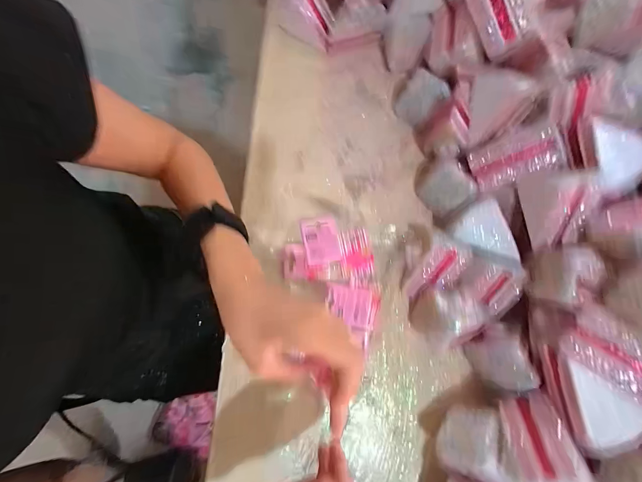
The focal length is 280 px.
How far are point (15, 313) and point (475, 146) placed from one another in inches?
20.13

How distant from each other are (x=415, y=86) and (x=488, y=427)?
417mm

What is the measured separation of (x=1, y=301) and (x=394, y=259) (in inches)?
15.56

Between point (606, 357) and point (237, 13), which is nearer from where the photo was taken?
point (606, 357)

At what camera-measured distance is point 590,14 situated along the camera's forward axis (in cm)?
32.5

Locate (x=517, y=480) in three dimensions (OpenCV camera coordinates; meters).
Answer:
(0.176, 0.212, 0.252)

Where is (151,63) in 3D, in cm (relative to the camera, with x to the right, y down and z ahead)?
(-72.8, -76.6, 122.1)

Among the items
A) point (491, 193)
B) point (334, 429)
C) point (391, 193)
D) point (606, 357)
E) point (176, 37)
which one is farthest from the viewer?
point (176, 37)

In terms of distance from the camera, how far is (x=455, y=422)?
12.54 inches

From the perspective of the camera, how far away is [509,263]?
33.8 cm

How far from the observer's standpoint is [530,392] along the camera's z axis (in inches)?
11.84

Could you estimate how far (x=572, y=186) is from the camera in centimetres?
29.2

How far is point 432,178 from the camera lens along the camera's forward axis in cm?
37.7

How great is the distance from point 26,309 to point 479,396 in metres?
0.47

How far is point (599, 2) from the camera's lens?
1.046ft

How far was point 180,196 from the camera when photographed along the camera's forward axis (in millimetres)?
327

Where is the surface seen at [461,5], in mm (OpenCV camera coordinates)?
(181, -303, 364)

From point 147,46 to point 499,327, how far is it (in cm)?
156.7

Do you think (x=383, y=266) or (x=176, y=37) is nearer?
(x=383, y=266)

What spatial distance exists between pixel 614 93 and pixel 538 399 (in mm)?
327

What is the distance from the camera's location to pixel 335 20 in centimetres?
41.7

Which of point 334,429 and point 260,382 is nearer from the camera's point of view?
point 334,429

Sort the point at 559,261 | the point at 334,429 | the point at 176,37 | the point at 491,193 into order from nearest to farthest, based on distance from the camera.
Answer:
the point at 334,429
the point at 559,261
the point at 491,193
the point at 176,37
